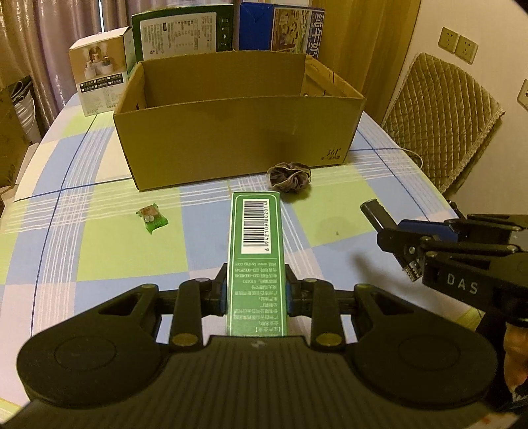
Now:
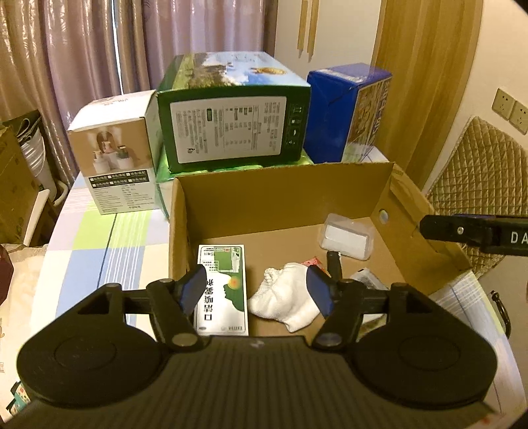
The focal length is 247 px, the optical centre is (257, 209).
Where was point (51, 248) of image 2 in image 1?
[43, 142]
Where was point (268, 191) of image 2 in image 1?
[203, 71]
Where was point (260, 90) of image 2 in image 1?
[198, 9]
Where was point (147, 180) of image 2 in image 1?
[121, 81]
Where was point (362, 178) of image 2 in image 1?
[279, 64]
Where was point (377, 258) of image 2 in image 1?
hidden
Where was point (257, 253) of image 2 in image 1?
hidden
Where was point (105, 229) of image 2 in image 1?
[87, 123]
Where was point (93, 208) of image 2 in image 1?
[79, 114]
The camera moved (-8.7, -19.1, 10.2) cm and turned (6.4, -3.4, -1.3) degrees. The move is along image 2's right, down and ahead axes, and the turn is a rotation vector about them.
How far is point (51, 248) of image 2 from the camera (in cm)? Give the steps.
In image 1: (43, 142)
Lens distortion: too large to triangulate
Depth by eye: about 33.5 cm
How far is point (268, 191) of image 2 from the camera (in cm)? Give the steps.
In image 1: (203, 71)
Lens distortion: too large to triangulate
Depth by eye: about 33.6 cm
